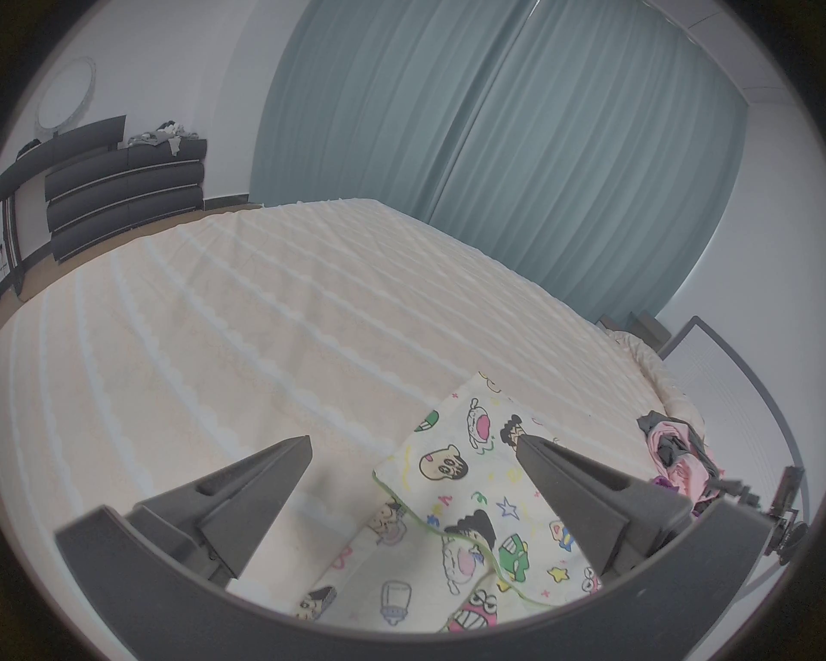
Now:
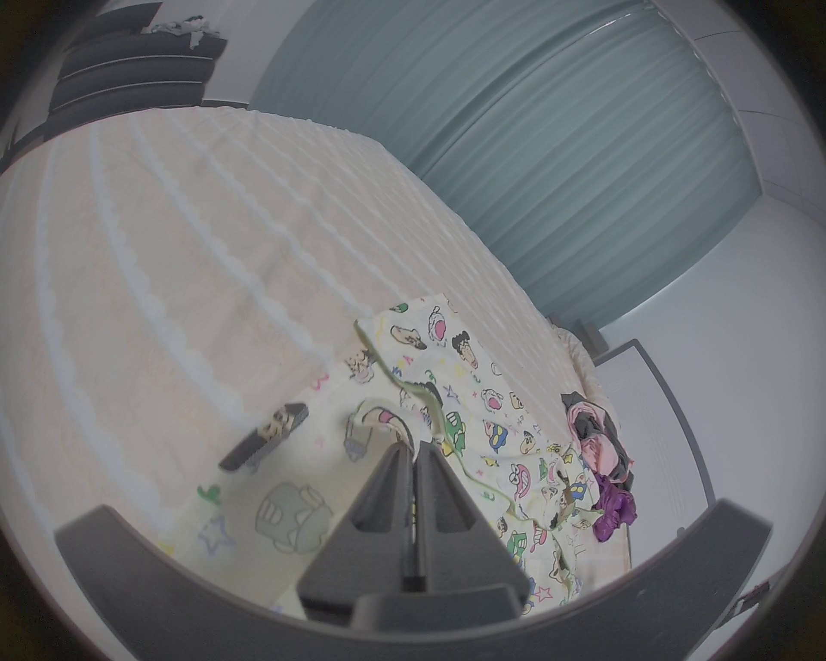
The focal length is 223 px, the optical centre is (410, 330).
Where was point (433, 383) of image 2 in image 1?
[483, 507]
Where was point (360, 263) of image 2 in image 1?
[371, 377]
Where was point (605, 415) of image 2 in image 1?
[688, 428]
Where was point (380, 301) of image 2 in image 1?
[402, 423]
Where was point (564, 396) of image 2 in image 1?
[641, 421]
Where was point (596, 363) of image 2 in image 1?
[663, 356]
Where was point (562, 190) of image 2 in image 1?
[571, 185]
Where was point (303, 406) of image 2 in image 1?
[330, 588]
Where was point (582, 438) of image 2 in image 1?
[668, 465]
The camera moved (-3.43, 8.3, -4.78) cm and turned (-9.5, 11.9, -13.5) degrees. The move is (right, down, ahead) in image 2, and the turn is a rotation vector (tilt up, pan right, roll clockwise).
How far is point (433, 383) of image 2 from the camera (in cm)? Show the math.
Match in image 1: (483, 507)
Lens distortion: too large to triangulate
Depth ≈ 24.7 cm
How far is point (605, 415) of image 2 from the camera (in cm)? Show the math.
Match in image 1: (688, 428)
Lens distortion: too large to triangulate
Depth ≈ 53.9 cm
